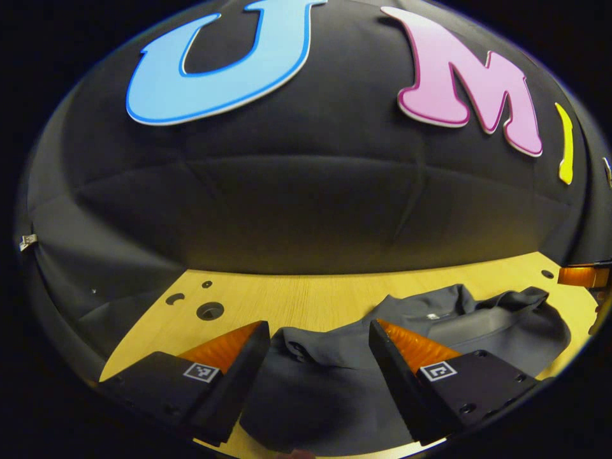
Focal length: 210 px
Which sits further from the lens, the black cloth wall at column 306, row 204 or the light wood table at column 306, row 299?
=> The light wood table.
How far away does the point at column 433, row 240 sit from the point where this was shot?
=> Approximately 32.2 centimeters.
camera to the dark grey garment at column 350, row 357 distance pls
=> Approximately 21.0 centimeters.
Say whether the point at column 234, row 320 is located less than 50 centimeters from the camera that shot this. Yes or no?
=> Yes.
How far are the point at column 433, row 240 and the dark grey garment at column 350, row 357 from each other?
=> Approximately 26.8 centimeters.
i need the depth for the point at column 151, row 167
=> Approximately 24.4 centimeters.
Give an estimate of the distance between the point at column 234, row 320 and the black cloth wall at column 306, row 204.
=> Approximately 24.5 centimeters.
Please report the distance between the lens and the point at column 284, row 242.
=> Approximately 34.2 centimeters.
